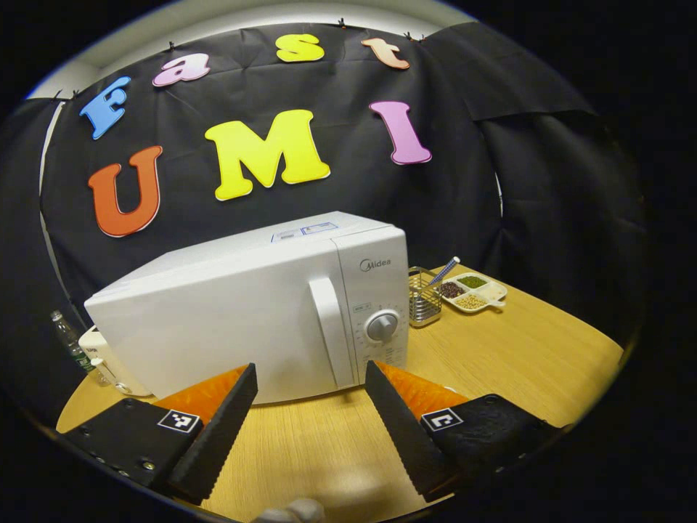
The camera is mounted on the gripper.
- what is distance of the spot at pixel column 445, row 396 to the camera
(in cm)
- Maybe 9 cm.
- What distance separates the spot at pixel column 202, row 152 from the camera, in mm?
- The depth is 499 mm.
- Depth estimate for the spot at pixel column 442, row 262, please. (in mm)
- 797 mm from the camera.
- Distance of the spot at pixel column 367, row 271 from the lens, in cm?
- Its depth is about 23 cm.
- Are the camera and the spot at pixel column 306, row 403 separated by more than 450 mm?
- no
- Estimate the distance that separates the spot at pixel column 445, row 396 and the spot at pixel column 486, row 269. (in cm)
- It comes to 93 cm.
